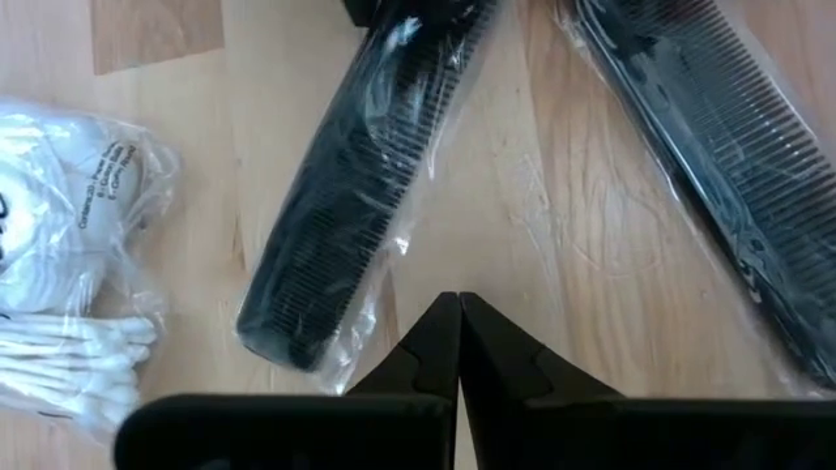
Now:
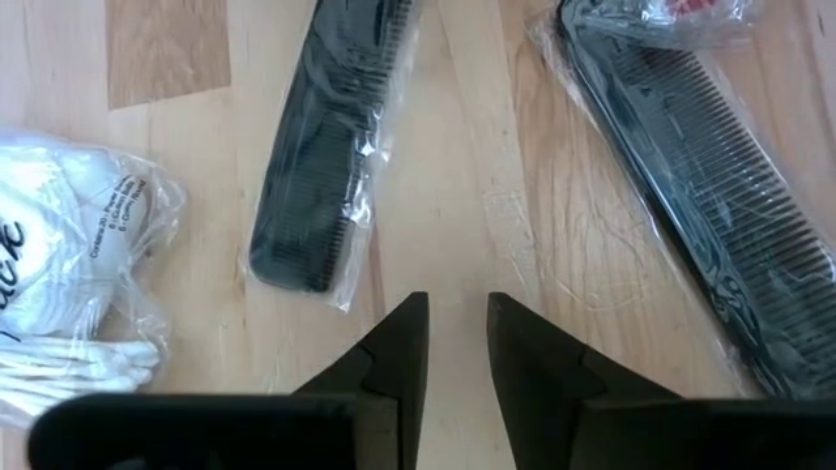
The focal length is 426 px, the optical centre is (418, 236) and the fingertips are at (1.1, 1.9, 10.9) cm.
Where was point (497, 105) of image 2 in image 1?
[508, 62]
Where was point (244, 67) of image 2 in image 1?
[238, 25]
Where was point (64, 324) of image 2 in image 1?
[56, 300]
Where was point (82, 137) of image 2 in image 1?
[66, 104]
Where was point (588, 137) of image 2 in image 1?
[605, 95]
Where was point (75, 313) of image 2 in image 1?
[66, 289]
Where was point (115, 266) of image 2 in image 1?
[106, 238]
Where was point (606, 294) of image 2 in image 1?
[627, 260]
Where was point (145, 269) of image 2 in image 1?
[139, 241]
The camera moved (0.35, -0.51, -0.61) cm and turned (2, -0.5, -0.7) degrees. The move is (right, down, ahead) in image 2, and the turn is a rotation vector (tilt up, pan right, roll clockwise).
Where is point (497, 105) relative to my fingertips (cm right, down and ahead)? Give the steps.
In image 1: (508, 62)
Lens distortion: small
With the camera's turn undone = (508, 62) rotated by (-2, 0.5, 0.7) degrees = (513, 80)
Shift in y = 80 − 105 = -25 px
Pixels from centre = 80 − 236 = -156 px
Depth = (focal length × move down − pixels from centre × move ahead) / shift = (426 × (-0.51) − (-156) × (-0.61)) / (-25) = (-217.26 − 95.16) / (-25) = -312.42 / (-25) = 12.5 cm
Right of the camera = (x − centre x) × depth / focal length = (497 − 418) × 12.5 / 426 = 2.3 cm
Down from the camera = (y − centre y) × depth / focal length = (105 − 236) × 12.5 / 426 = -3.8 cm
From the fingertips = (right, down, depth) − fingertips = (2.3, -3.8, 12.5) − (1.1, 1.9, 10.9) = (1.2, -5.7, 1.6) cm
If I closed now, would that point be between the fingertips? no
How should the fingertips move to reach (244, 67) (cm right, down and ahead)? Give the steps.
In image 1: (238, 25)
Lens distortion: small
With the camera's turn undone = (238, 25) rotated by (-2, 0.5, 0.7) degrees = (248, 42)
Shift in y = 42 − 67 = -25 px
Pixels from centre = 42 − 236 = -194 px
Depth = (focal length × move down − pixels from centre × move ahead) / shift = (426 × (-0.51) − (-194) × (-0.61)) / (-25) = (-217.26 − 118.34) / (-25) = -335.6 / (-25) = 13.4 cm
Right of the camera = (x − centre x) × depth / focal length = (244 − 418) × 13.4 / 426 = -5.5 cm
Down from the camera = (y − centre y) × depth / focal length = (67 − 236) × 13.4 / 426 = -5.3 cm
From the fingertips = (right, down, depth) − fingertips = (-5.5, -5.3, 13.4) − (1.1, 1.9, 10.9) = (-6.6, -7.2, 2.5) cm
If I closed now, would that point be between the fingertips? no
